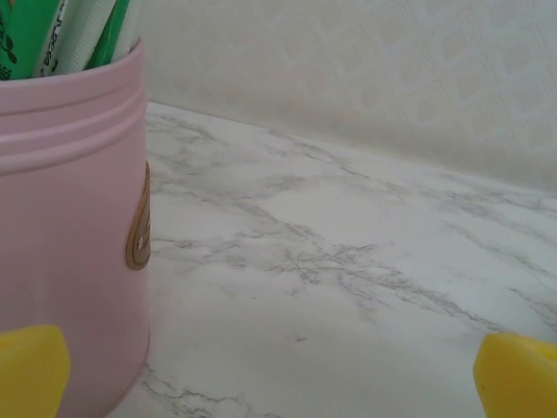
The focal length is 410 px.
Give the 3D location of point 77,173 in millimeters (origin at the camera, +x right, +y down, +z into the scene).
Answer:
(-58, -10, 115)

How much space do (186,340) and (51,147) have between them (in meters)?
0.150

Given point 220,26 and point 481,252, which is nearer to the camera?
point 481,252

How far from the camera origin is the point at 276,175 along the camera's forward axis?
0.388m

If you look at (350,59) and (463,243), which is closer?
(463,243)

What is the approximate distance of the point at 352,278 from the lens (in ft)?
0.950

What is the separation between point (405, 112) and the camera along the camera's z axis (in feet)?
1.536

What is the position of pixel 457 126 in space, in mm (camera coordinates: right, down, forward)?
(202, -93, 466)

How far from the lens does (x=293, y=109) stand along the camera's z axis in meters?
0.493

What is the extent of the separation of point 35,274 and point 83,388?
2.70 inches

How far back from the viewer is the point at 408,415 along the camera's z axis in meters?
0.210

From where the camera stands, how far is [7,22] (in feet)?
0.298

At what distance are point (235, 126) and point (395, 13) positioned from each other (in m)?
0.200

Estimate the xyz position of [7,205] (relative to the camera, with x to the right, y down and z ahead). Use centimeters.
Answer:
(-7.1, -0.1, 10.4)

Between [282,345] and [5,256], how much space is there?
15.9 centimetres

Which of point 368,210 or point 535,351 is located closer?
point 535,351

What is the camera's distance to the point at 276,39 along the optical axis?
45.1 cm

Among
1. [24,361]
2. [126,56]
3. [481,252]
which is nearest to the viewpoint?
[24,361]

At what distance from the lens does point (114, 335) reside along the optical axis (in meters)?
0.163

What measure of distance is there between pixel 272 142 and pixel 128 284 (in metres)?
0.306

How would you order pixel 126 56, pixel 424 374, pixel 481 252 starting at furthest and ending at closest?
pixel 481 252, pixel 424 374, pixel 126 56

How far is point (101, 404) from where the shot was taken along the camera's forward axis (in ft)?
0.581

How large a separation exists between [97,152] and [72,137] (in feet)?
0.037
